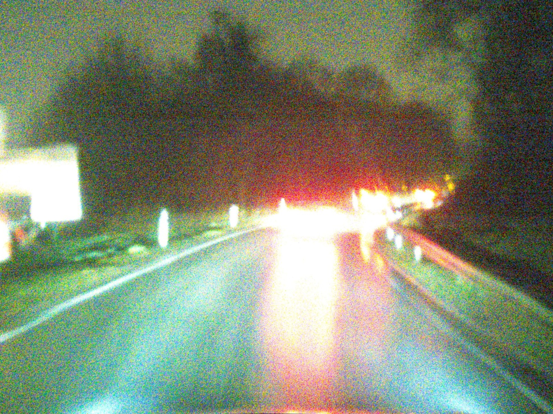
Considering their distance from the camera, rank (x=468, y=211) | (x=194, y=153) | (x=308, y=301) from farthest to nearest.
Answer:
(x=194, y=153) → (x=468, y=211) → (x=308, y=301)

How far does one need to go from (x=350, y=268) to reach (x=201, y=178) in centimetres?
2329

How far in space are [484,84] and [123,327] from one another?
41.2 ft

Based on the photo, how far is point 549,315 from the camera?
7.95 meters

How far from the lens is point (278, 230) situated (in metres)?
19.7

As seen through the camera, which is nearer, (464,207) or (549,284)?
(549,284)

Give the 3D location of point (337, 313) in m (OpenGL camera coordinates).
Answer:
(0.87, -1.44, -7.93)

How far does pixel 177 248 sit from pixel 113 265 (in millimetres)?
3495

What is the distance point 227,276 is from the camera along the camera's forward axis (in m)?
11.3

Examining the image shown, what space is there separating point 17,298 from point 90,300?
1.09 m

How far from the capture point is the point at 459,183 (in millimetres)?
27469

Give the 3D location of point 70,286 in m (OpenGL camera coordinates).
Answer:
(-3.60, -1.32, -9.69)

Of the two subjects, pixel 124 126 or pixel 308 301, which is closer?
pixel 308 301

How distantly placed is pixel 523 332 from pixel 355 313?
2.20m

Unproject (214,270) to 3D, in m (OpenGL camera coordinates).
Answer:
(-1.35, -1.31, -12.04)

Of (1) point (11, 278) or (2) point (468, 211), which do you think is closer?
(1) point (11, 278)

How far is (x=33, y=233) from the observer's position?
30.9 meters

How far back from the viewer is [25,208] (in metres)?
30.7

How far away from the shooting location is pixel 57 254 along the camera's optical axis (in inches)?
811

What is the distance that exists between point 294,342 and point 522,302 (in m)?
4.42

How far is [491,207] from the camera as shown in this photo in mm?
22172

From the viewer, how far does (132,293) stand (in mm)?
9165

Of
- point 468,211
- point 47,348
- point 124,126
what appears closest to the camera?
point 47,348
